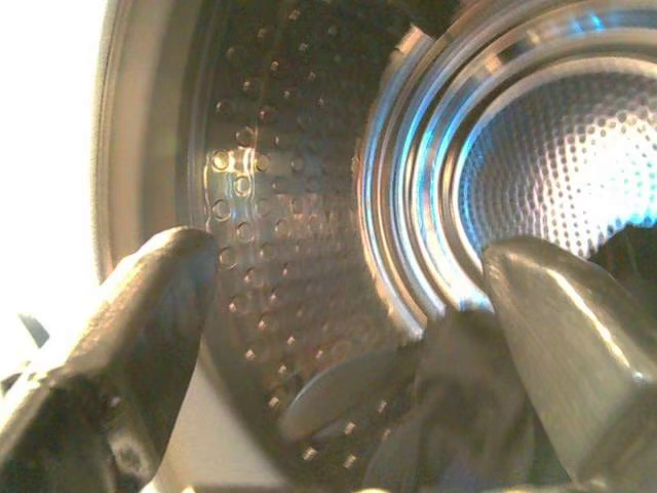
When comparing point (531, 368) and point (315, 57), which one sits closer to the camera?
point (531, 368)

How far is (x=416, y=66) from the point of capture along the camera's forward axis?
59.1cm

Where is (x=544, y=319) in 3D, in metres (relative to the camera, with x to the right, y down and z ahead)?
(0.039, 0.014, 0.074)

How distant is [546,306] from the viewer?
0.239 feet

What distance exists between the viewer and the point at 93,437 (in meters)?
0.060

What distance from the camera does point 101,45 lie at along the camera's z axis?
0.893ft

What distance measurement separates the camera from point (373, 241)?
0.620 metres

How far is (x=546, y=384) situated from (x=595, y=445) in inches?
0.48

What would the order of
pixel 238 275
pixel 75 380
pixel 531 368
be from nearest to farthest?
pixel 75 380, pixel 531 368, pixel 238 275

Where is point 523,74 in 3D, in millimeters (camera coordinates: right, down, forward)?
(262, -224, 555)

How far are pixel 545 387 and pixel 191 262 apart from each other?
0.230 feet

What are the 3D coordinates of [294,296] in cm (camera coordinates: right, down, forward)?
(-4.4, 7.0, 52.9)

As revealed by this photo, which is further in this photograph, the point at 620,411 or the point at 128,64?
the point at 128,64

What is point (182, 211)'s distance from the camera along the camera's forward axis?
1.127 feet

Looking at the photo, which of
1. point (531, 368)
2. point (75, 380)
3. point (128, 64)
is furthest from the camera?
point (128, 64)

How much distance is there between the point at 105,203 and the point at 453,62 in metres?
0.500

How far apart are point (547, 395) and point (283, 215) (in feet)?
1.601

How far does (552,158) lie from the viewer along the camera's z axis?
20.99 inches

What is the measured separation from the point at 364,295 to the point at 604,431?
51.3 centimetres

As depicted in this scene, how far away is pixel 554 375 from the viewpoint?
72mm

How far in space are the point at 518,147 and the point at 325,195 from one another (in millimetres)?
270

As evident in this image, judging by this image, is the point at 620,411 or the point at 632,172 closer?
the point at 620,411

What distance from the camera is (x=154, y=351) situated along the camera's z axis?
0.217 feet
